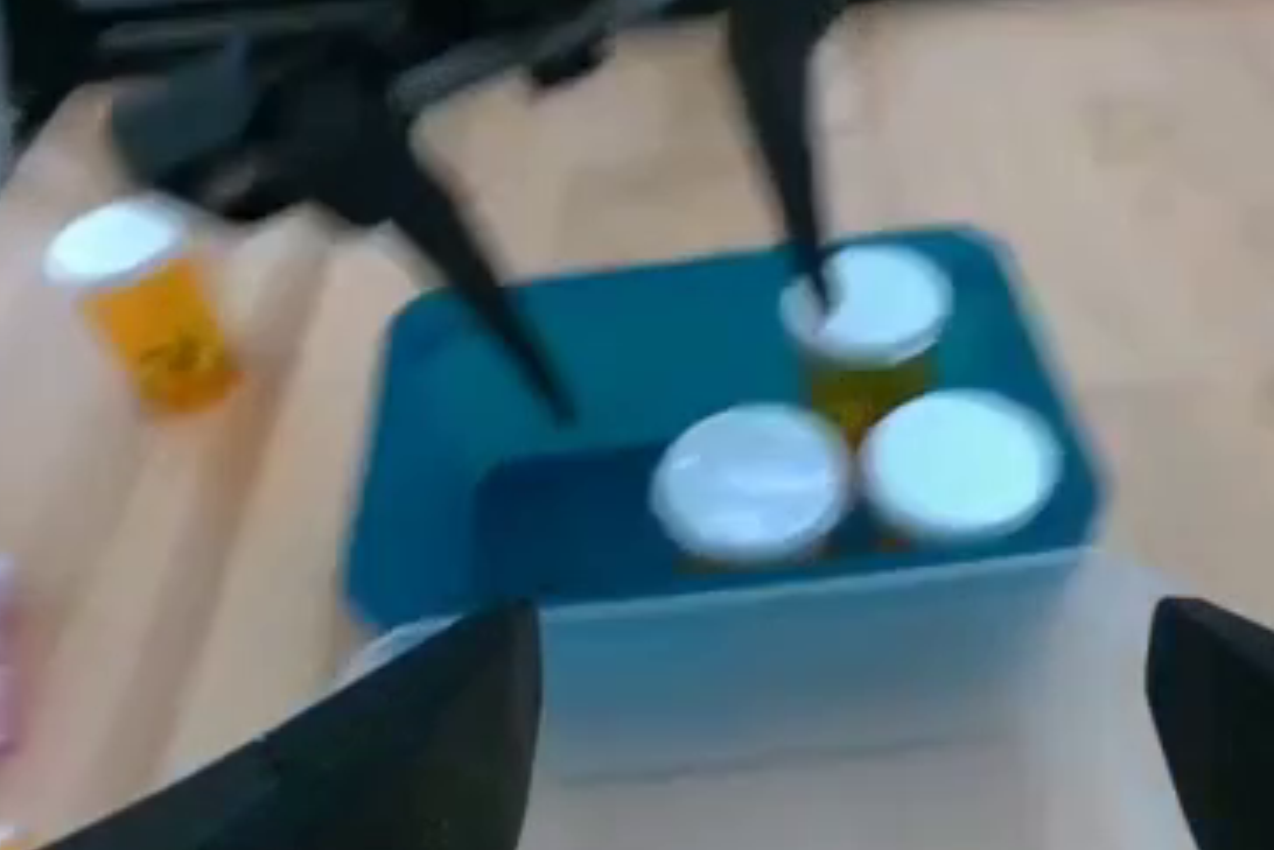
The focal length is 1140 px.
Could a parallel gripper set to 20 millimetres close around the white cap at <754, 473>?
nope
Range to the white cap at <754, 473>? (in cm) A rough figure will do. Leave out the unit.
28
